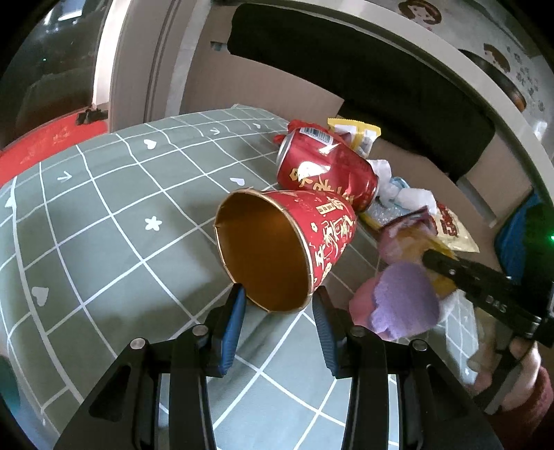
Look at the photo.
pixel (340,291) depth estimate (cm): 15.8
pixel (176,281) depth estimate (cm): 11.2
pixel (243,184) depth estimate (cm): 20.2
